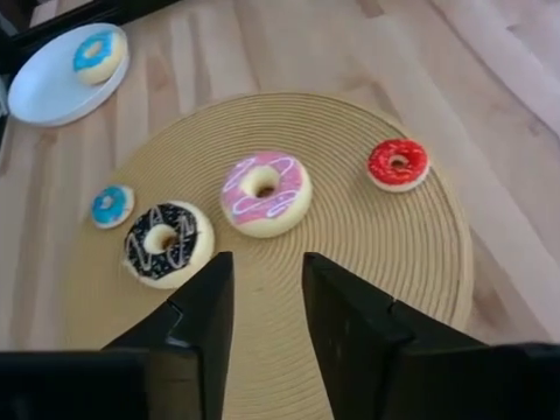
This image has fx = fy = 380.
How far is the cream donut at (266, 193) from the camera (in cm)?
32.6
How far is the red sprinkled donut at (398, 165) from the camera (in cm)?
29.6
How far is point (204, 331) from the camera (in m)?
0.063
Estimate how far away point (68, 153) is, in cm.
48.3
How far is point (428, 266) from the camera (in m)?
0.283
